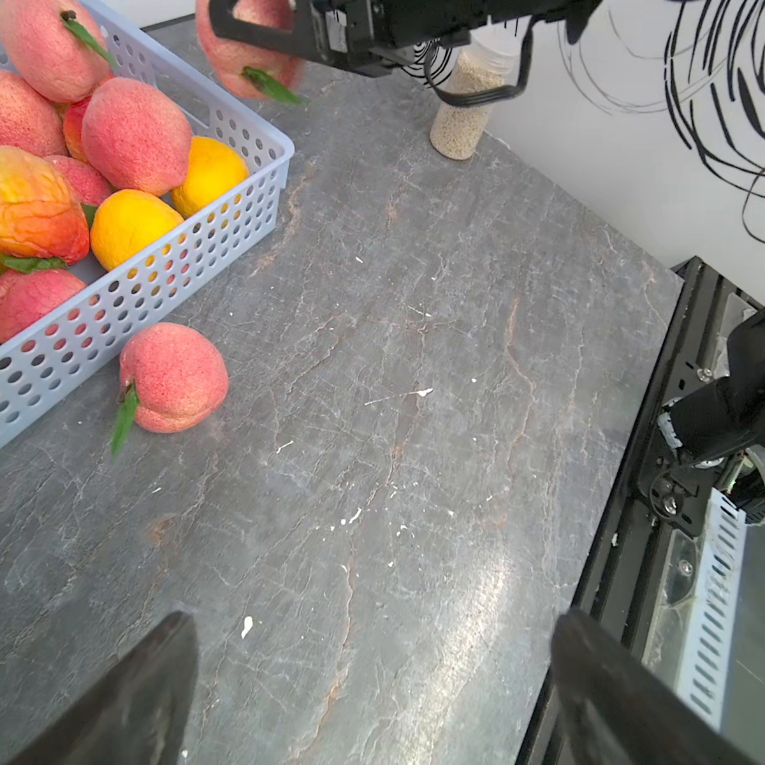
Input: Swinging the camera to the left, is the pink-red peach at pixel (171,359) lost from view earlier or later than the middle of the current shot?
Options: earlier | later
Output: later
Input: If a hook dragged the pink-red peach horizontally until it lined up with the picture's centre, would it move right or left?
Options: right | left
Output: right
